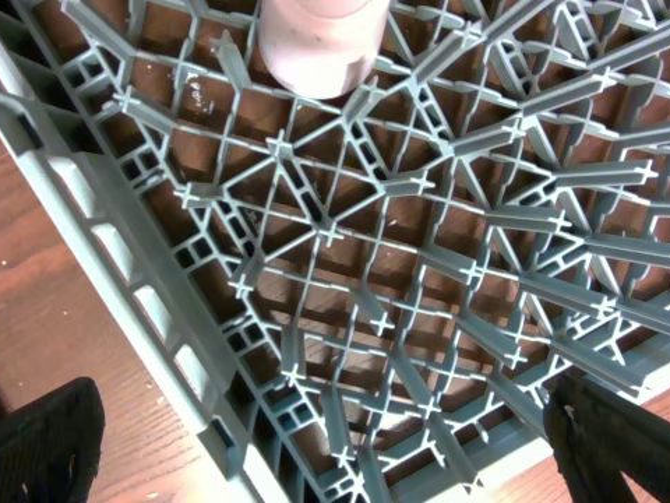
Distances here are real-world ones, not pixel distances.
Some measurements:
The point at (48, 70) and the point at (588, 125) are 13.6 inches apart.
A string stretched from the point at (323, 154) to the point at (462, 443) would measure 9.2 inches.
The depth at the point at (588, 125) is 12.1 inches.
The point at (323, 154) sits 12.0 inches from the camera.
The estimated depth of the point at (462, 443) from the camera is 13.4 inches.
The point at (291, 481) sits 11.9 inches from the camera.
